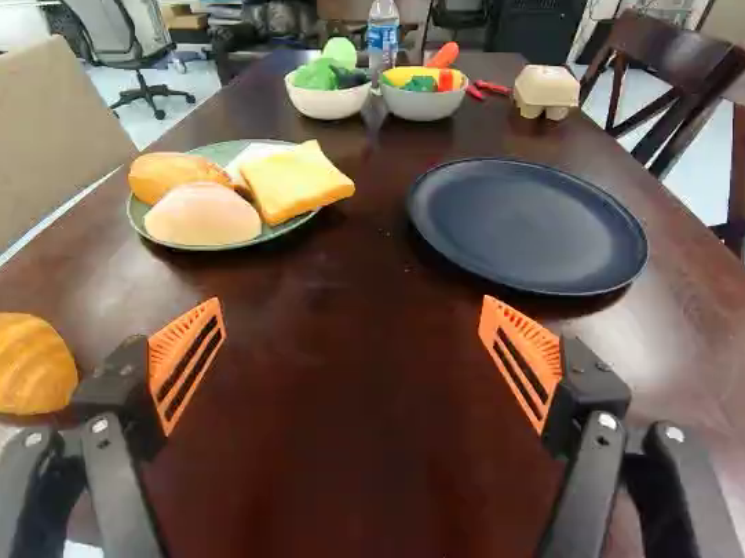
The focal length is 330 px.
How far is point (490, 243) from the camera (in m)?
0.361
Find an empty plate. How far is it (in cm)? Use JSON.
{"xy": [530, 225], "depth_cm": 38.3}
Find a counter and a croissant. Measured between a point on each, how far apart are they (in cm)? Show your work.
Counter: at (327, 449), depth ~ 21.4 cm
Croissant: at (7, 365), depth ~ 21.9 cm
Gap in the image plane ~ 22.8 cm
Depth gap = 21.9 - 21.4 = 0.5 cm
Straight-line distance = sqrt(gap in the image plane**2 + depth gap**2) = sqrt(22.8**2 + 0.5**2) = 22.8 cm
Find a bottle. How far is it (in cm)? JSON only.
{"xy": [382, 36], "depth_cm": 66.8}
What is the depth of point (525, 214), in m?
0.400
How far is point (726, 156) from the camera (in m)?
2.057
